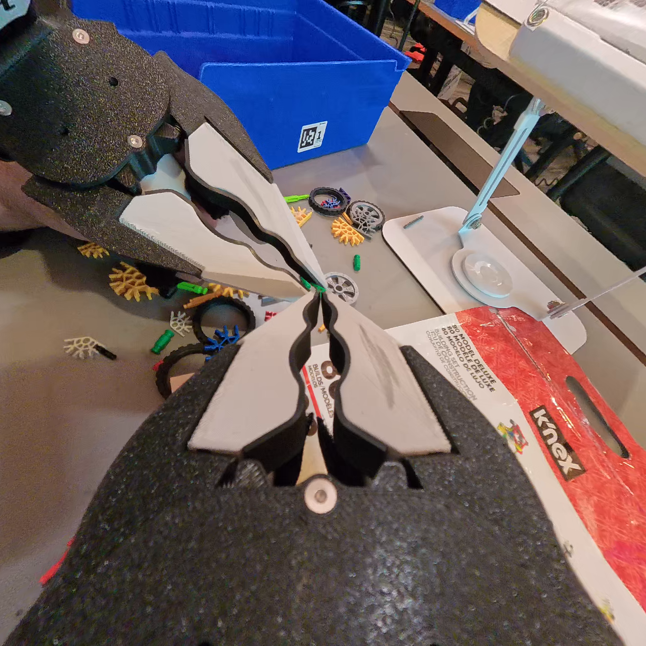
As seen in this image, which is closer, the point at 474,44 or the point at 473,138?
the point at 473,138

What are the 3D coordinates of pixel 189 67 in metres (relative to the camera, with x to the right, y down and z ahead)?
(-0.173, -0.330, 0.350)

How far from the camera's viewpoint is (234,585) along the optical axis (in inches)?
1.61

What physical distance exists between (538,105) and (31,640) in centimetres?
34.2

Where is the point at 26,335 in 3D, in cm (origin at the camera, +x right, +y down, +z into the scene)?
(-18.7, 0.8, 17.1)

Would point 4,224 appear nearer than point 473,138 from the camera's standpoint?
Yes

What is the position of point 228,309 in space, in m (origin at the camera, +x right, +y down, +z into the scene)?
(-0.075, -0.011, 0.216)

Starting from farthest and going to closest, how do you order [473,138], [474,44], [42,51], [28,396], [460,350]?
[474,44], [473,138], [460,350], [28,396], [42,51]

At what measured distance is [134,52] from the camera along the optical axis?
118 millimetres

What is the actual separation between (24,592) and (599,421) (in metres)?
0.402

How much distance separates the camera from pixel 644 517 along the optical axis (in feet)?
0.666

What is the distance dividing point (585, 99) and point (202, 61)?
42.3 centimetres

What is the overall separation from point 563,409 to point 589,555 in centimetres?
10.1

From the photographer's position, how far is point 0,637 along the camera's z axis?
113 millimetres

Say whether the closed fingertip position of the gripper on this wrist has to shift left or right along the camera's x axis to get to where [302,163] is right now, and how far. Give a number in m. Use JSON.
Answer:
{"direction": "left", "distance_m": 0.027}

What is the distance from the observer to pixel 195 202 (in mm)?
160

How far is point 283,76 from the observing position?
235mm

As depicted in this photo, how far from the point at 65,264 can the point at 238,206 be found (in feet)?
0.517

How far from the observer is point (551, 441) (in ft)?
0.715

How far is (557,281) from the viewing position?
35.6 cm

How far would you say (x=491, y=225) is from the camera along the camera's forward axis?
385mm

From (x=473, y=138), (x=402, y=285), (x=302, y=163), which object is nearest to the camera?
(x=402, y=285)

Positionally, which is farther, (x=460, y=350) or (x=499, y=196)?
(x=499, y=196)

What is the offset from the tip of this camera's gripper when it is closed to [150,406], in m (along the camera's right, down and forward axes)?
(-0.108, 0.067, 0.016)

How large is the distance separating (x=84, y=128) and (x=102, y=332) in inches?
4.86

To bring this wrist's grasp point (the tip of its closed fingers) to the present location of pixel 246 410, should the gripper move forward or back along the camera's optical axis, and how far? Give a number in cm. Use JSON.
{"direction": "back", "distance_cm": 8.0}

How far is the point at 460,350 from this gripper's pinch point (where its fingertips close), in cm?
16.0
